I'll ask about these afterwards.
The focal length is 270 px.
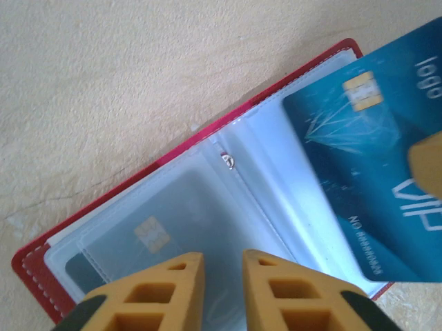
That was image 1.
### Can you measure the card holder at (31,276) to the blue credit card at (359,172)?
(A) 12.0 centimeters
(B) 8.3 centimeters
(A)

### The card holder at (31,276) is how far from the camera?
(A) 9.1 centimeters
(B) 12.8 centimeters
(A)

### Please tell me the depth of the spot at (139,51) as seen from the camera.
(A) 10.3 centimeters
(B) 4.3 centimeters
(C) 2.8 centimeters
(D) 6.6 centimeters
(A)

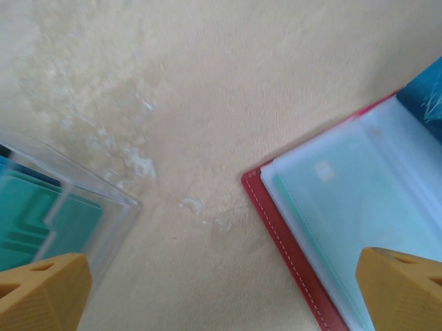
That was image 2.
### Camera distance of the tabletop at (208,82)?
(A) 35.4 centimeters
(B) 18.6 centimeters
(B)

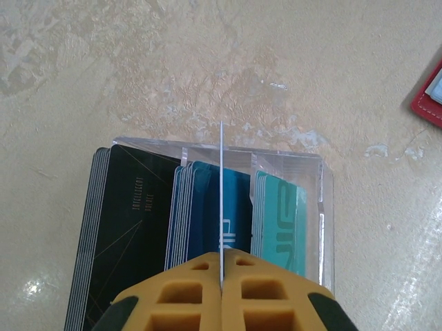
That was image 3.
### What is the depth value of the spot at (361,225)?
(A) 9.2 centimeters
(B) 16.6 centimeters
(B)

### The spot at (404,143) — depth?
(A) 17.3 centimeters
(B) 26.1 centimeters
(A)

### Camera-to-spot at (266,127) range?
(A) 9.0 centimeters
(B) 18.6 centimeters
(B)

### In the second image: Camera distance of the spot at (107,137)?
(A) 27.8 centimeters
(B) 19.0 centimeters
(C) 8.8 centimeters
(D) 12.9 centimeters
(B)

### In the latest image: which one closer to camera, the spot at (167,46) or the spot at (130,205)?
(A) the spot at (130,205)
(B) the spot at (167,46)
(A)

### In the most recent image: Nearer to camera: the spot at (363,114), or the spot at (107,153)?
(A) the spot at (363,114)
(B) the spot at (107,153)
(B)

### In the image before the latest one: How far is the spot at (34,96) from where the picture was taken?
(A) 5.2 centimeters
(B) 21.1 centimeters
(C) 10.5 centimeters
(B)

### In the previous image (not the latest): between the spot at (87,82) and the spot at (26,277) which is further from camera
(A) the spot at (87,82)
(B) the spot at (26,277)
(A)

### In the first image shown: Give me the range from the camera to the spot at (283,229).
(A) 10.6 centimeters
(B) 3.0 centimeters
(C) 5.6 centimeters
(A)

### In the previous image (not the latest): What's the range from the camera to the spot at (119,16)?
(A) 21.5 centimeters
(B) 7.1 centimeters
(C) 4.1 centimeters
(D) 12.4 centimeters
(A)

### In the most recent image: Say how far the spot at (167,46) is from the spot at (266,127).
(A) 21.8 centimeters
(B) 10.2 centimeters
(B)

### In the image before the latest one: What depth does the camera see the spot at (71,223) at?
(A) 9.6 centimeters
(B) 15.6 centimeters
(B)

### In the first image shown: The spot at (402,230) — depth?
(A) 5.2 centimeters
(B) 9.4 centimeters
(B)

